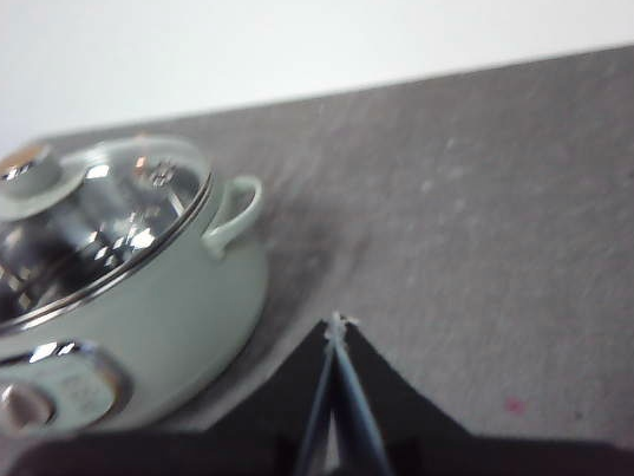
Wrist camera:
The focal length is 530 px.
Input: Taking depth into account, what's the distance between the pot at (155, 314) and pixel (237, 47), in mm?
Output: 570 millimeters
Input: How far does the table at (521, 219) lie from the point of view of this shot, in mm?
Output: 459 millimeters
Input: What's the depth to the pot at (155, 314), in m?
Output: 0.353 meters
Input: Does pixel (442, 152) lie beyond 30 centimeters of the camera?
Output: yes
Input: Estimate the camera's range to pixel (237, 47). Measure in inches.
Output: 31.9 inches
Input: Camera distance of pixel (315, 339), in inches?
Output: 4.5 inches
